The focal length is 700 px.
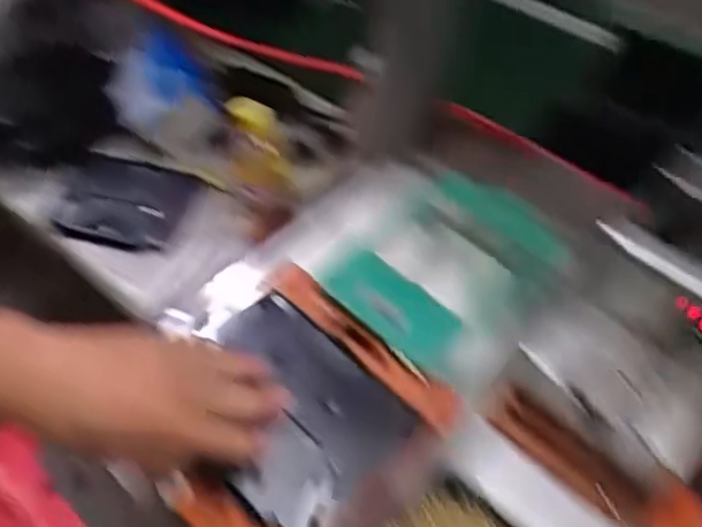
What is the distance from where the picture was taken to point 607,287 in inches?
21.08

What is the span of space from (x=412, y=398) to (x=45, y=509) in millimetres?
676

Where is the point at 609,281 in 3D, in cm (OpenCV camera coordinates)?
(19.7, 1.4, 53.1)

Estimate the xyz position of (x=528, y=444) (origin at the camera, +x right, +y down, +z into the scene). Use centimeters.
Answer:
(14.3, 14.6, 56.3)

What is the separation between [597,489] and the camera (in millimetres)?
526

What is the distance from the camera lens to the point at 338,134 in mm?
955

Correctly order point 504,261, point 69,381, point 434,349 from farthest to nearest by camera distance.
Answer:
1. point 504,261
2. point 434,349
3. point 69,381

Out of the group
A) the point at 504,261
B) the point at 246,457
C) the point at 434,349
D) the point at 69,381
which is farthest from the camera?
the point at 504,261

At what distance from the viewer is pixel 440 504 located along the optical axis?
471 mm

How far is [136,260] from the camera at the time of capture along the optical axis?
874mm

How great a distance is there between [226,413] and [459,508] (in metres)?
0.171

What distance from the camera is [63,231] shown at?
2.931ft

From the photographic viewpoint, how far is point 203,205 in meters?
0.929

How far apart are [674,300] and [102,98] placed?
31.15 inches

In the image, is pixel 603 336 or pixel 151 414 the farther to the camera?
pixel 603 336

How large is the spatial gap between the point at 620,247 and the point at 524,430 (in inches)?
6.54

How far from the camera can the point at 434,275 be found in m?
0.720

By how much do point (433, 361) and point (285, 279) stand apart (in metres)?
0.143

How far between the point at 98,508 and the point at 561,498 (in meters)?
0.358

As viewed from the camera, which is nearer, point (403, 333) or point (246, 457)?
point (246, 457)

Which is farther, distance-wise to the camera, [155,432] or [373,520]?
[373,520]

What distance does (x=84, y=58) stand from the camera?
98.2 cm

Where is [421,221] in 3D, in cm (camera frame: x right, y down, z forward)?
(7.1, -4.2, 69.6)
